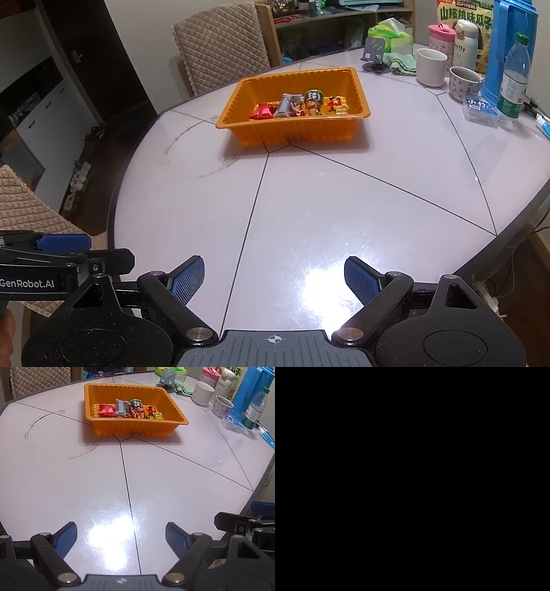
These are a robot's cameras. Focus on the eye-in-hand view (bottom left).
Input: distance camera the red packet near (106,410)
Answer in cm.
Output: I'd say 49.5 cm.
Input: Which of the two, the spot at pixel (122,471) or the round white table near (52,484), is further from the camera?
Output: the spot at pixel (122,471)
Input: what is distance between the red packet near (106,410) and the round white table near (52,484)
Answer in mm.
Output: Around 266 mm, point to point.
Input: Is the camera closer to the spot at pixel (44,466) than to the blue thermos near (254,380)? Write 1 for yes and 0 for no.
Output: 1
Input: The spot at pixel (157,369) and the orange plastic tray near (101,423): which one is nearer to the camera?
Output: Closer: the orange plastic tray near (101,423)
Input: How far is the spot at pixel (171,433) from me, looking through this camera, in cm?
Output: Somewhere near 54.3 cm.
